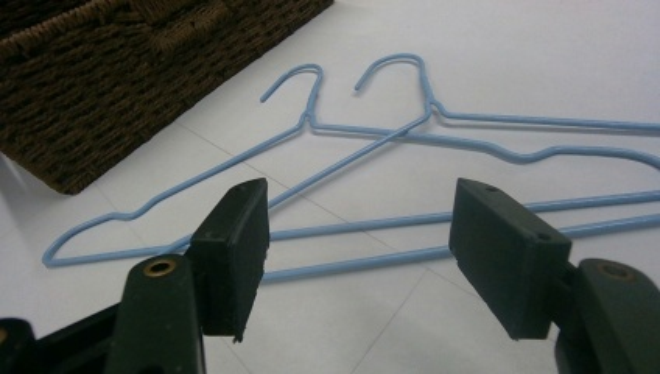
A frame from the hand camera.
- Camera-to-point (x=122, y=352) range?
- approximately 4.9 cm
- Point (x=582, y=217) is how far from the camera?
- approximately 16.7 cm
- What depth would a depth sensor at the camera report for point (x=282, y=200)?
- approximately 22.8 cm
